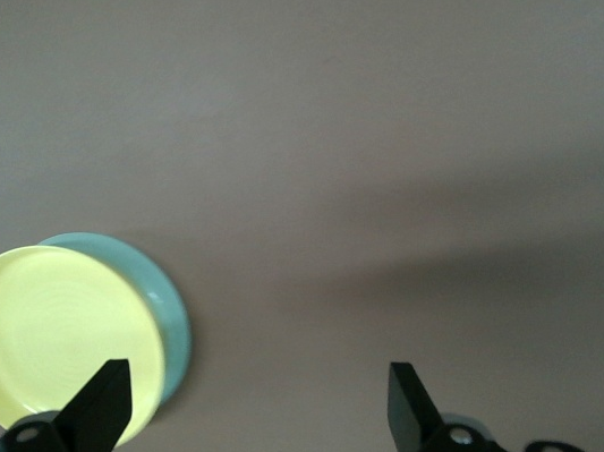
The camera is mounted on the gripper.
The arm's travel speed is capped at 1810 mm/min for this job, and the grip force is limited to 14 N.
[request] Tell me the distance from the viewpoint to the yellow plate at pixel (x=49, y=338). (in metres) Tell me briefly.
[reply] Roughly 0.361 m from the viewpoint.
[request] Which has the larger depth value, the surface at (x=279, y=398) or the surface at (x=558, y=193)? Tell me briefly.
[reply] The surface at (x=279, y=398) is deeper.
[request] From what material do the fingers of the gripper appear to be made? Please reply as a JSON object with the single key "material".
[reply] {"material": "plastic"}
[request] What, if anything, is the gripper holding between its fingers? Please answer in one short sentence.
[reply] The gripper does not appear to be holding anything between its fingers.
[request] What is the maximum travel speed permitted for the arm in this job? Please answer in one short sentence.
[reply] The maximum permitted travel speed is 1810 mm/min.
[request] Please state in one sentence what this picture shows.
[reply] The picture shows a pale yellow plate overlapping a blue plate on a plain grey surface, with two black gripper fingers at the lower edge.
[request] If you stretched a string from the surface at (x=57, y=62) straight to the surface at (x=558, y=193), how long would it be? (in metres) Tell me briefly.
[reply] Straight line: 0.409 m.
[request] Any idea how far the yellow plate at pixel (x=49, y=338) is from the green plate at pixel (x=170, y=309)? (in metres) Tell me briefly.
[reply] Around 0.103 m.
